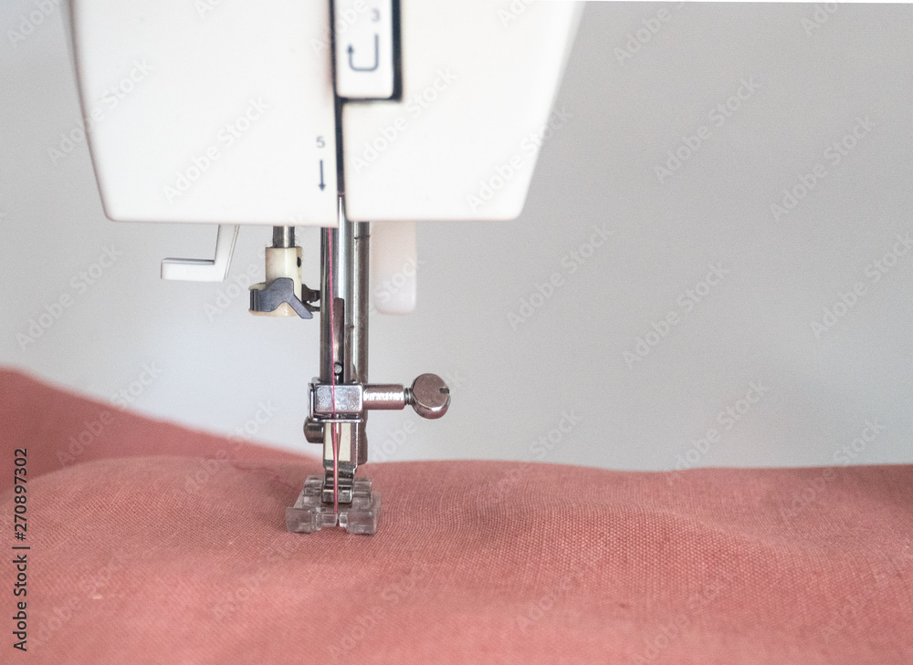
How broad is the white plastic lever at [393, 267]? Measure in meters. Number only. 0.010
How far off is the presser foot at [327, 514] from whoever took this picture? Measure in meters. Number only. 0.308
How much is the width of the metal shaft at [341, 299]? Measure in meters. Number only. 0.006
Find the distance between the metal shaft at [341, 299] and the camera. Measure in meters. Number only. 0.301
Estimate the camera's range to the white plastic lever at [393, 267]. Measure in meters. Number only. 0.306
